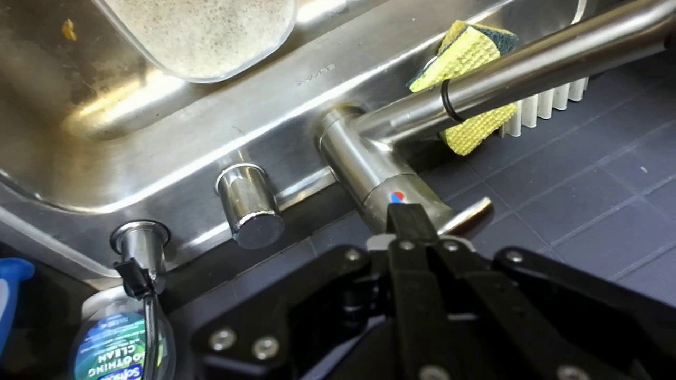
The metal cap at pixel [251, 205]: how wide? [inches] Approximately 1.6 inches
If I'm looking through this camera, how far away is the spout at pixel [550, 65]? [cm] Approximately 20.5 centimeters
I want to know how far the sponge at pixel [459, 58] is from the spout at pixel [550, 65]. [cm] Approximately 10.8 centimeters
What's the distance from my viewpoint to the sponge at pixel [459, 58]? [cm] Approximately 30.5 centimeters
